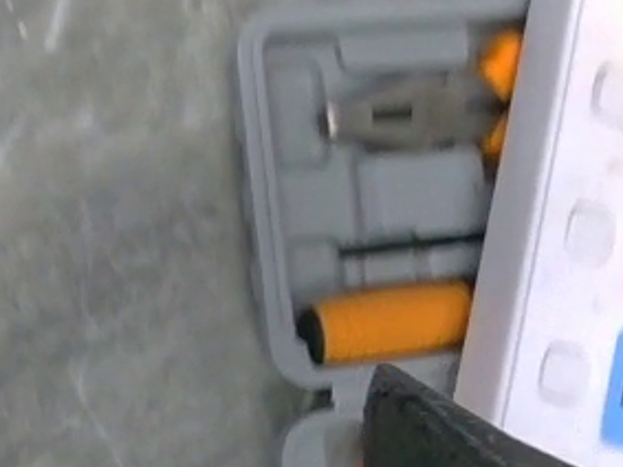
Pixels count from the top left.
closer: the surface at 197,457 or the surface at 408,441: The surface at 408,441
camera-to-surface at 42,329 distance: 29.8cm
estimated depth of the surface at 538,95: 30.6cm
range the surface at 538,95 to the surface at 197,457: 15.6cm
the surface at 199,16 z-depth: 32.2cm
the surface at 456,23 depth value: 33.2cm
